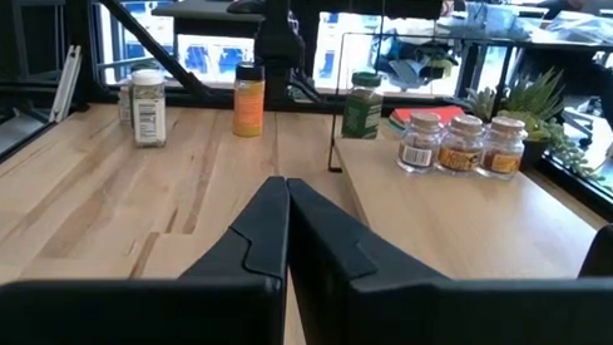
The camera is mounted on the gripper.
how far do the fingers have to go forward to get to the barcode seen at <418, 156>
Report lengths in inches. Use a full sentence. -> Ignoring sideways offset, the barcode seen at <418, 156> is ahead of the fingertips along the gripper's axis by 11.8 inches.
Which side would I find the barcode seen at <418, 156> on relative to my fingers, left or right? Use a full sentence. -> Measured against the claw, the barcode seen at <418, 156> lies right.
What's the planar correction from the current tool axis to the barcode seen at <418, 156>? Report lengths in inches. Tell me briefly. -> Move the gripper 6.7 inches right and 5.1 inches down.
